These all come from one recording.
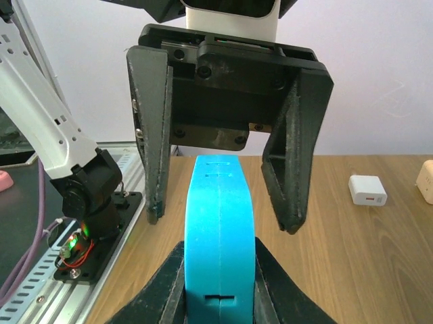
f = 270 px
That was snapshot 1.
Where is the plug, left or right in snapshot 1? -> right
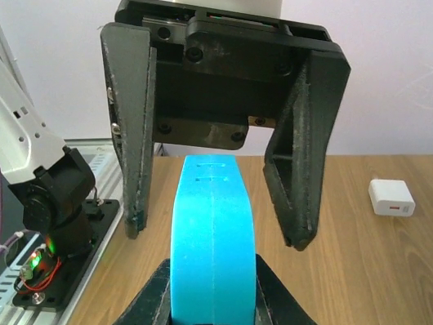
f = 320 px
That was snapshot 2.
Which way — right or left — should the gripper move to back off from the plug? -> left
